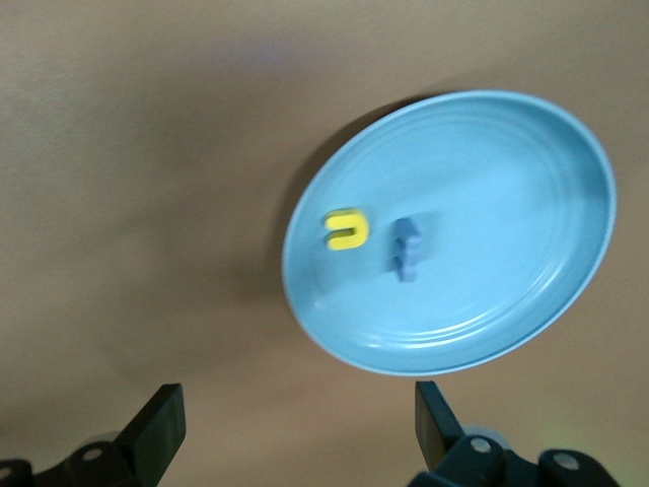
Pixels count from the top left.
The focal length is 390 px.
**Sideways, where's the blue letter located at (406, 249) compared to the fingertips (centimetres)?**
6.0 cm right

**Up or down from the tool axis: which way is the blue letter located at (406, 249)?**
up

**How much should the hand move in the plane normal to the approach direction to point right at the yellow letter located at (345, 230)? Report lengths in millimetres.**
23 mm right, then 59 mm up

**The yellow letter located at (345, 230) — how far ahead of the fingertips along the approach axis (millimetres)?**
~83 mm

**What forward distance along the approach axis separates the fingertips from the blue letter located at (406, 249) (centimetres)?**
~8.1 cm

